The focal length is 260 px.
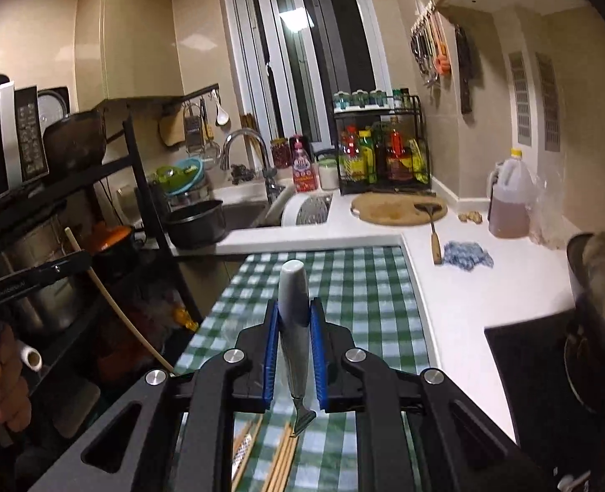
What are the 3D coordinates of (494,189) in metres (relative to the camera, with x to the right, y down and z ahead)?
(0.542, -0.157, 0.559)

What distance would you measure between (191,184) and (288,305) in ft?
4.018

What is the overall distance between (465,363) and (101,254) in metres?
0.946

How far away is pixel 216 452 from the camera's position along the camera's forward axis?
4.3 cm

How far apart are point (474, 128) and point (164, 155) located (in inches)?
60.08

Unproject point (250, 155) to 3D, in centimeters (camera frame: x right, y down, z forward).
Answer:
(-27.9, -48.9, 130.1)

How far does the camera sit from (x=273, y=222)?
3.318 ft

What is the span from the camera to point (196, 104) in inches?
45.48

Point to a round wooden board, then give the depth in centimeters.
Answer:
(394, 210), 80.2 centimeters

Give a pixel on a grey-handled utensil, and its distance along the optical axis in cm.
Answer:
(294, 318), 11.1 cm

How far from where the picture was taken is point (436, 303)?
0.427m

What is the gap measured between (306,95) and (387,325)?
1166 millimetres

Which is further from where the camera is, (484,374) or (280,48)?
(280,48)

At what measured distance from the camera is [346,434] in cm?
29.0

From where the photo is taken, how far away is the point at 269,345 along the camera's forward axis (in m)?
0.089

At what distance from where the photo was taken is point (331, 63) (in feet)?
3.433

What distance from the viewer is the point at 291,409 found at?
1.129 feet

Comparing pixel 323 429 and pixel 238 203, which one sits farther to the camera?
pixel 238 203

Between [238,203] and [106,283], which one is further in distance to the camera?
[238,203]

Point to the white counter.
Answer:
(452, 297)
